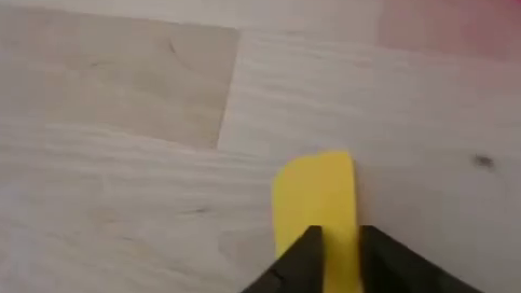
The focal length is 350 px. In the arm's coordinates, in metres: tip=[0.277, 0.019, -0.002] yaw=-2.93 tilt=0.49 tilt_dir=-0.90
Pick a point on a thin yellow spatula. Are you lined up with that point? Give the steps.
Thin yellow spatula: at (315, 200)
Spot straight below the gripper: (339, 238)
Offset right in the image ≈ -0.008 m
Offset up in the image ≈ 0.012 m
Image right, in the arm's axes = (cos(yaw), sin(yaw)) = (cos(-2.93), sin(-2.93)) = (-0.978, -0.210)
Image up, in the arm's axes = (-sin(yaw), cos(yaw)) = (0.210, -0.978)
Move = offset right × image right + offset up × image up = -0.008 × (-0.978, -0.210) + 0.012 × (0.210, -0.978) = (0.010, -0.010) m
Goal = tip + move = (0.277, 0.019) + (0.010, -0.010) = (0.287, 0.009) m
Length of the move = √(0.010² + (-0.010)²) = 0.014 m
Lined up (within 0.02 m)? 0.014 < 0.02, so yes
